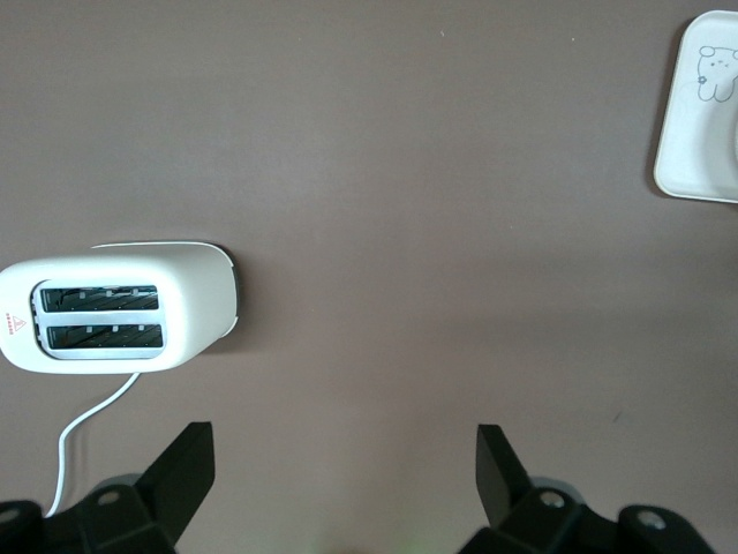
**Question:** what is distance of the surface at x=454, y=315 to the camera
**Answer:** 24.4 inches

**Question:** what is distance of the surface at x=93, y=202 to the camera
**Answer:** 23.9 inches

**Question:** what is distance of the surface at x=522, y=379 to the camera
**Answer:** 24.9 inches

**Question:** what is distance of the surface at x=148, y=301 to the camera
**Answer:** 20.6 inches

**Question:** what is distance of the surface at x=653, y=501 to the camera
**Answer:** 25.9 inches

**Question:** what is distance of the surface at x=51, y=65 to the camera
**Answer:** 22.8 inches

